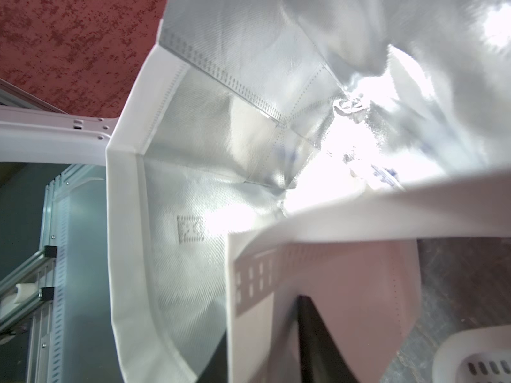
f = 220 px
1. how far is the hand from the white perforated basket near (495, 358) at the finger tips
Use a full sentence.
Right now, the white perforated basket is 285 mm from the gripper tips.
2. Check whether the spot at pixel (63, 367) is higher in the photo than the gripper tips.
No.
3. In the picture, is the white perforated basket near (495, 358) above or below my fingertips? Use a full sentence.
In the picture, the white perforated basket near (495, 358) is below the fingertips.
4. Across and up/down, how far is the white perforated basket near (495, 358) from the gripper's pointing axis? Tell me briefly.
You'd move 228 mm right and 158 mm down.
